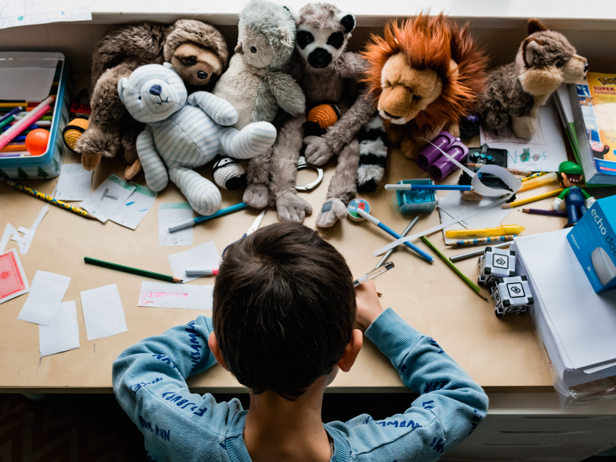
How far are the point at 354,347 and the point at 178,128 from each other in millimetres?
588

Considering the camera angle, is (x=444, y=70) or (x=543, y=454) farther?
(x=543, y=454)

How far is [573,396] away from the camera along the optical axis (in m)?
0.76

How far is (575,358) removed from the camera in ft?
2.42

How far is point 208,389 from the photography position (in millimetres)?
760

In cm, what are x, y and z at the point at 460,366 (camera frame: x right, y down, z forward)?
(27, 24, 77)

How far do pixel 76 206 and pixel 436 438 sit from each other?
85 cm

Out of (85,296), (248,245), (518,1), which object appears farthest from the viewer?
(518,1)

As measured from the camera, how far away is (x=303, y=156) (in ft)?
3.27

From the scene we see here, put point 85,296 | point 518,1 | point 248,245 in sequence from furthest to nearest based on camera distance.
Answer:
point 518,1 > point 85,296 > point 248,245

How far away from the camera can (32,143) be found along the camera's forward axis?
93 cm

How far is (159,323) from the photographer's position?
31.9 inches

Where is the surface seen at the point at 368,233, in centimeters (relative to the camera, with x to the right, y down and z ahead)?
(13, 0, 92)

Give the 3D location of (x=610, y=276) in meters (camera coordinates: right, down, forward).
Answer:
(0.53, 0.08, 0.75)

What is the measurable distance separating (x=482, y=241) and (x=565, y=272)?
0.16 metres

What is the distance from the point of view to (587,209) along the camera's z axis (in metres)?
0.88

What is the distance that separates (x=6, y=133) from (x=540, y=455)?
4.75 feet

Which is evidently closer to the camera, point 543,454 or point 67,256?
point 67,256

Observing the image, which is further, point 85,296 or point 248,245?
point 85,296

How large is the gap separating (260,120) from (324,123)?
0.48 ft

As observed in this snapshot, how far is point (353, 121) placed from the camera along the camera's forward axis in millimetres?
974

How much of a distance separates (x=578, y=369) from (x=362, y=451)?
1.34 feet

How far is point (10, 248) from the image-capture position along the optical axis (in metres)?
0.87
